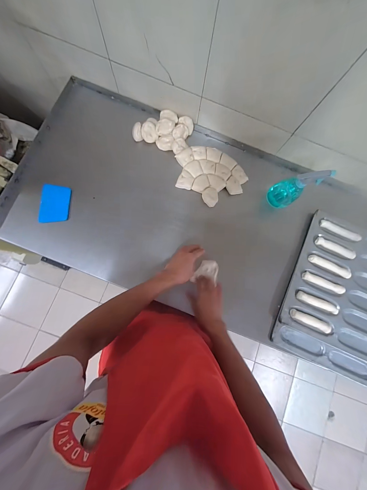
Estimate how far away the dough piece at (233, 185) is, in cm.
68.1
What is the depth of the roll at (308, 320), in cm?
60.7
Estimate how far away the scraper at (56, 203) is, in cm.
63.7
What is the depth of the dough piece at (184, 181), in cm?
67.3
